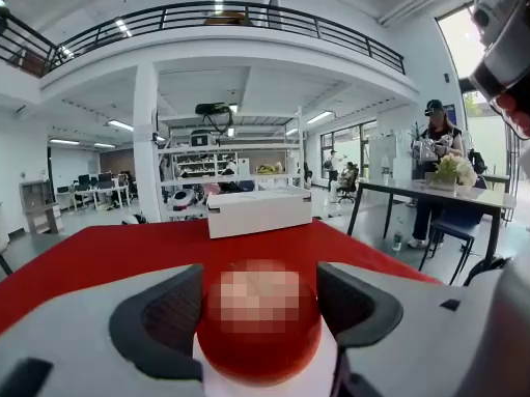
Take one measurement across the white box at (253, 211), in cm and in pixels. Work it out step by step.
Actual size ≈ 24.6 cm
Endpoints: (207, 217), (310, 205)
Apparent size = √((310 - 207)² + (217 - 205)²) = 104 px
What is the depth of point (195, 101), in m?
3.437
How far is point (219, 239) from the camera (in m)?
0.329
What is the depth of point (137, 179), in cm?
168.4
